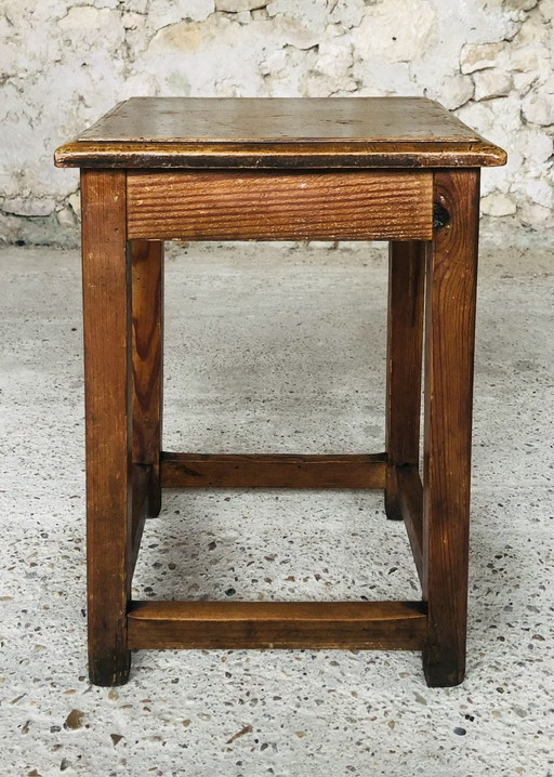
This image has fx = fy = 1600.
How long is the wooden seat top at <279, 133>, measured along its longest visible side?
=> 0.34 m
